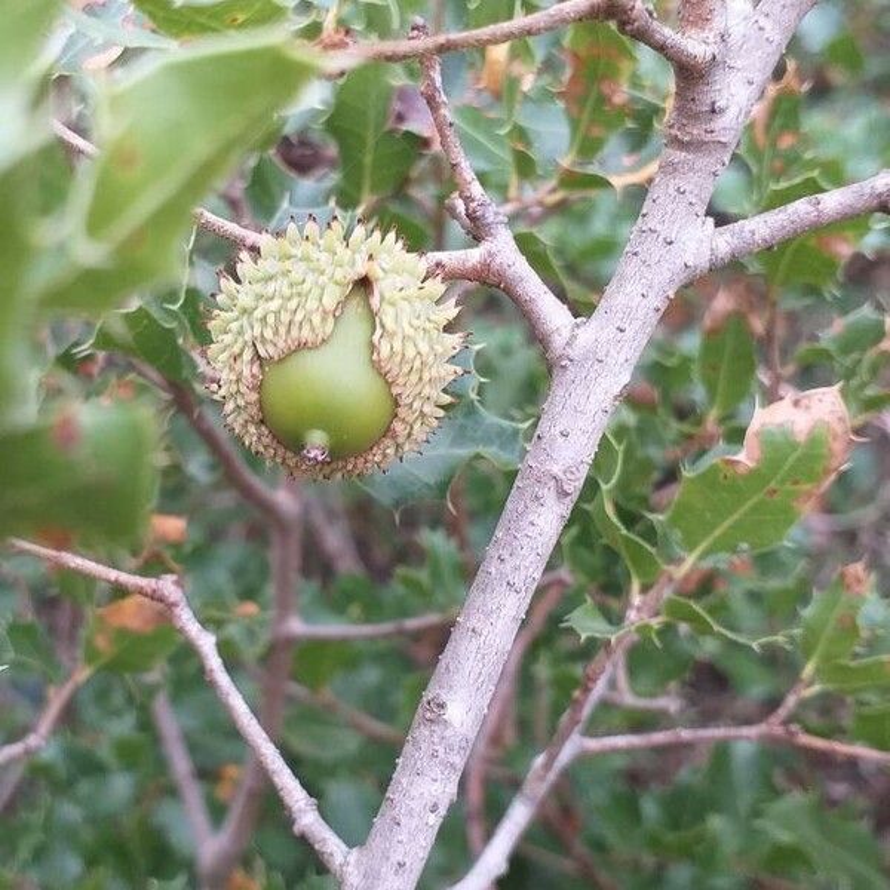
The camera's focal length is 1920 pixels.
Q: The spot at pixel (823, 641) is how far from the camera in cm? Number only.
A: 23.1
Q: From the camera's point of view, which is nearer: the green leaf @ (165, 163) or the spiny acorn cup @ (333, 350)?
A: green leaf
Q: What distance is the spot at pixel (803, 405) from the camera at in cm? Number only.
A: 21.6
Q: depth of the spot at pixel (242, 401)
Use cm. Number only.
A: 19.9
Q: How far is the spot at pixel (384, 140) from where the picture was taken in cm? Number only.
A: 24.4
